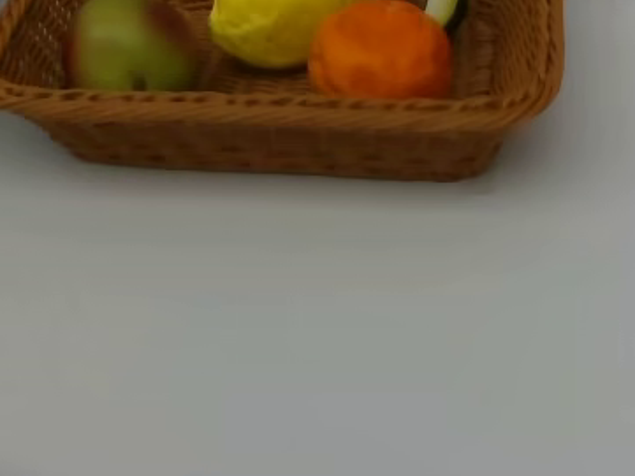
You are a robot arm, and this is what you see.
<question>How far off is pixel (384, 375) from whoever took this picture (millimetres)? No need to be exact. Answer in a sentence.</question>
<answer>Pixel (384, 375) sits about 466 mm away.</answer>
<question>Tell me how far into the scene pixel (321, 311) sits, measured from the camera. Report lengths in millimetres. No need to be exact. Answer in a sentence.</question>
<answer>I'd say 496 mm.</answer>
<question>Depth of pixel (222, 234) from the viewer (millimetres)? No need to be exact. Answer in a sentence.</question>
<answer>Its depth is about 538 mm.</answer>
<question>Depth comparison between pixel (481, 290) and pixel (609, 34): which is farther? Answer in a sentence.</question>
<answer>That's pixel (609, 34).</answer>
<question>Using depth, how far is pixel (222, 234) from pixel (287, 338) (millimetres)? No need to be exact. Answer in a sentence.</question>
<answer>I get 79 mm.</answer>
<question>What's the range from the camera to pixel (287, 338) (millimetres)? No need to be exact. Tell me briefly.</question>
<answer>Estimated at 486 mm.</answer>
